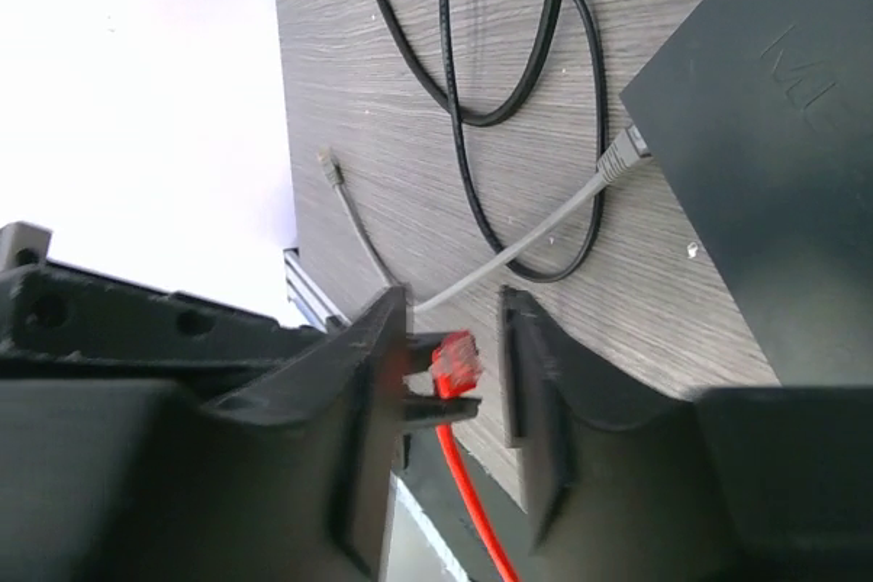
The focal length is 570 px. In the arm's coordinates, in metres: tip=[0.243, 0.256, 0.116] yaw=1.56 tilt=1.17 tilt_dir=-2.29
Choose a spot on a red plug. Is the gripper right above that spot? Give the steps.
Red plug: pixel (456, 365)
Going straight down, the gripper lands at: (707, 255)
Offset right in the image: about 0.006 m (measured parallel to the ground, though from here the point appears left of the landing spot)
Offset up in the image: about -0.014 m
Image right, in the arm's axes = (cos(yaw), sin(yaw)) = (cos(1.56), sin(1.56)) = (0.011, 1.000)
Image up, in the arm's axes = (-sin(yaw), cos(yaw)) = (-1.000, 0.011)
Move = offset right * image right + offset up * image up = 0.006 * (0.011, 1.000) + (-0.014) * (-1.000, 0.011) = (0.014, 0.006) m
Target = tip + move = (0.243, 0.256) + (0.014, 0.006) = (0.257, 0.262) m
Length of the move = sqrt(0.014^2 + 0.006^2) = 0.015 m
Lined up (within 0.02 m)? 0.015 < 0.02, so yes
